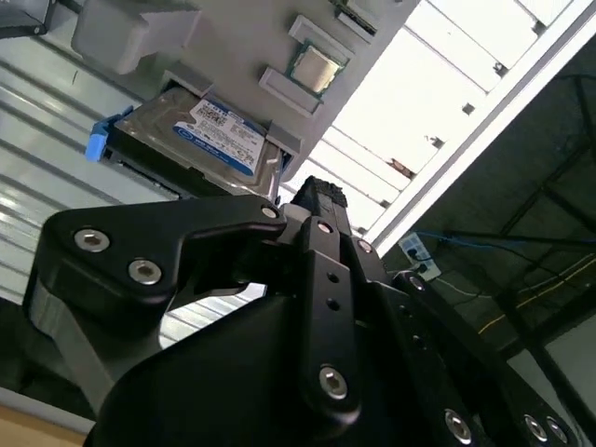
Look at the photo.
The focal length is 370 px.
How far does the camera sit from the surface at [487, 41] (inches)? Maybe 12.3 in.
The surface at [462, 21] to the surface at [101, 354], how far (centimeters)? I get 35.2 cm.
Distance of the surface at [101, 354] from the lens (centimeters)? About 6.5 cm.
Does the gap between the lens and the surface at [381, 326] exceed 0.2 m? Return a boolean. False
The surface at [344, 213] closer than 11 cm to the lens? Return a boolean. False
